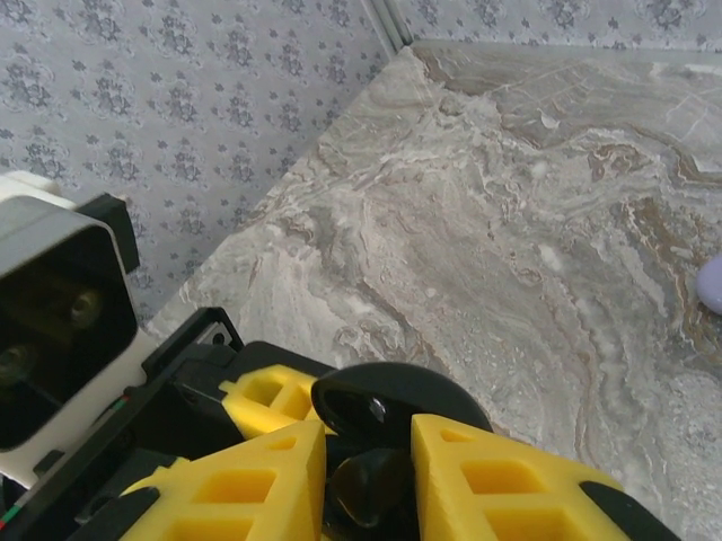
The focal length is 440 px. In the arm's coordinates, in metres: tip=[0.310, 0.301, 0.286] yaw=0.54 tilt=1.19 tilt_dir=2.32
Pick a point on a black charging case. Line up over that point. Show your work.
Black charging case: at (388, 398)
Going straight down, the gripper lands at: (389, 452)
Offset right in the image ≈ 0.005 m
Offset up in the image ≈ 0.008 m
Image right, in the arm's axes = (cos(yaw), sin(yaw)) = (cos(0.54), sin(0.54)) = (0.858, 0.514)
Image up, in the arm's axes = (-sin(yaw), cos(yaw)) = (-0.514, 0.858)
Move = offset right × image right + offset up × image up = 0.005 × (0.858, 0.514) + 0.008 × (-0.514, 0.858) = (0.000, 0.009) m
Goal = tip + move = (0.310, 0.301) + (0.000, 0.009) = (0.310, 0.310) m
Length of the move = √(0.000² + 0.009²) = 0.009 m
Lined up before moving (within 0.02 m)? 0.009 < 0.02, so yes
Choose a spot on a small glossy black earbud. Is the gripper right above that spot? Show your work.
Small glossy black earbud: at (370, 493)
Going straight down, the gripper lands at: (389, 452)
Offset right in the image ≈ 0.002 m
Offset up in the image ≈ -0.012 m
Image right, in the arm's axes = (cos(yaw), sin(yaw)) = (cos(0.54), sin(0.54)) = (0.858, 0.514)
Image up, in the arm's axes = (-sin(yaw), cos(yaw)) = (-0.514, 0.858)
Move = offset right × image right + offset up × image up = 0.002 × (0.858, 0.514) + (-0.012) × (-0.514, 0.858) = (0.008, -0.009) m
Goal = tip + move = (0.310, 0.301) + (0.008, -0.009) = (0.318, 0.292) m
Length of the move = √(0.008² + (-0.009)²) = 0.012 m
Lined up (within 0.02 m)? 0.012 < 0.02, so yes
